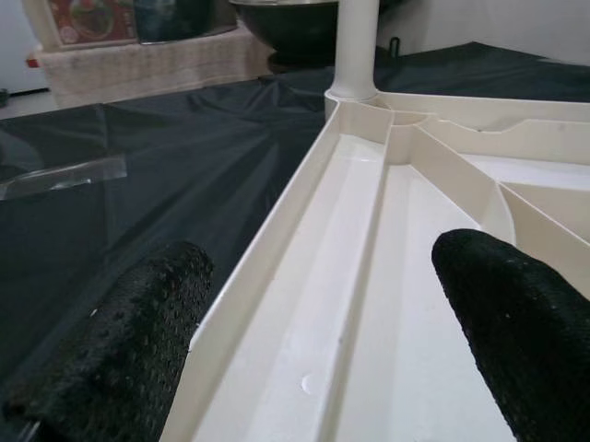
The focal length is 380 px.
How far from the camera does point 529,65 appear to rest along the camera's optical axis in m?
0.55

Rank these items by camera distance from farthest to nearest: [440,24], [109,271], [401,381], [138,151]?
1. [440,24]
2. [138,151]
3. [109,271]
4. [401,381]

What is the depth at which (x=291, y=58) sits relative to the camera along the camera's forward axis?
2.522ft

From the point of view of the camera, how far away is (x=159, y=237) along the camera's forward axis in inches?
9.48

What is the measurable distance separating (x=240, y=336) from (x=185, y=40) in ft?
3.04

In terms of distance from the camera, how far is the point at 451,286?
0.09m

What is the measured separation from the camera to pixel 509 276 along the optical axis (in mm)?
73

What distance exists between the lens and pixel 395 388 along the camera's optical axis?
0.15m

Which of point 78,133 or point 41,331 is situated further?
point 78,133

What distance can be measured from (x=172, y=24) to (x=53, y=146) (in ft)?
2.14

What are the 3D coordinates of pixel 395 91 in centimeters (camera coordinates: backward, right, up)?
(-47.1, 11.7, 16.2)

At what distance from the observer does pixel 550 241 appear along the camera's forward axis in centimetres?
20.2

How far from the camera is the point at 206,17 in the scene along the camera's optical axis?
0.95 metres

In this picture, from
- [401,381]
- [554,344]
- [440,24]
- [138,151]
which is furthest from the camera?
[440,24]

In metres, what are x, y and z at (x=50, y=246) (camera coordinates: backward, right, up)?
(-0.239, -0.162, -0.017)

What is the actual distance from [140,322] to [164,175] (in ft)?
0.87

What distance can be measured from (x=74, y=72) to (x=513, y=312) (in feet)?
3.38

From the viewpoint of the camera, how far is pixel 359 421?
0.456ft

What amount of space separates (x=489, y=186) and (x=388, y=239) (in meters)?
0.07

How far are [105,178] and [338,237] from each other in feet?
0.69

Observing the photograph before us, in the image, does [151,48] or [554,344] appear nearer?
[554,344]

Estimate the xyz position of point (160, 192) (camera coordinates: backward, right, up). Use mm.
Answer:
(-288, -108, 21)

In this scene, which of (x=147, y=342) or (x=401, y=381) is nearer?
(x=147, y=342)
